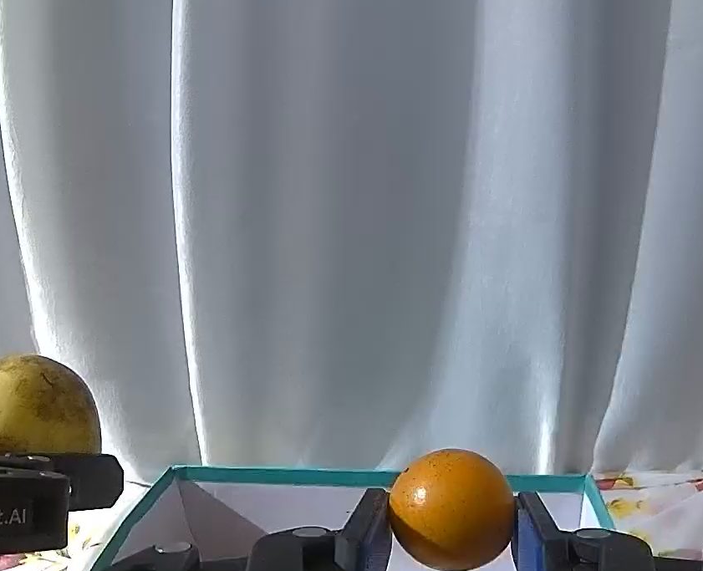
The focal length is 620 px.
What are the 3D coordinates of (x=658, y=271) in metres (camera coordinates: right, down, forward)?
(0.222, -0.014, 0.417)

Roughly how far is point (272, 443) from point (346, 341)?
117 millimetres

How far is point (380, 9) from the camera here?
396mm

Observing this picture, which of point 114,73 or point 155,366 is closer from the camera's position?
point 114,73

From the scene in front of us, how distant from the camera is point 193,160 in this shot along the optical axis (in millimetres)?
422

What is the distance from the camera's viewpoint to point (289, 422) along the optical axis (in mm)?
511

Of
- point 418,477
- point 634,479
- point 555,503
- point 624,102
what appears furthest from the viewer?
point 634,479

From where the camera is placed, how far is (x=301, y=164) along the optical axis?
434mm

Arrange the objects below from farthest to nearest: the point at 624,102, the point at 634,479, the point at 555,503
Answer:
the point at 634,479
the point at 624,102
the point at 555,503

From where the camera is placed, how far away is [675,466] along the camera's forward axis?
1.573 feet

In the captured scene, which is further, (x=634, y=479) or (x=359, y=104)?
(x=634, y=479)

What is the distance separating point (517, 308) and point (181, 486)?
0.900 ft

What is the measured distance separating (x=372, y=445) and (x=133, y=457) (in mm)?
228

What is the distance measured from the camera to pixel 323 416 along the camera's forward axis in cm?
51.0

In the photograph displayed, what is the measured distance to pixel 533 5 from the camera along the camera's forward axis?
0.370m

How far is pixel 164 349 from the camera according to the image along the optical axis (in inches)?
19.78

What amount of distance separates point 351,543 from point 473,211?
0.363 m

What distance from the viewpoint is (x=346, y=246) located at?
456 mm

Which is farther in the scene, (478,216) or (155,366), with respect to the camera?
(155,366)

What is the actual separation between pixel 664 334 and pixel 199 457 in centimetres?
41.2

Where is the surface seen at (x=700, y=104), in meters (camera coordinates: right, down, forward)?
(0.232, -0.132, 0.368)

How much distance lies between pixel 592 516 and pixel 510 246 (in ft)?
0.644

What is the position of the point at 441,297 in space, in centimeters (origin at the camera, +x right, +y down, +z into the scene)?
(6.7, 0.9, 46.5)
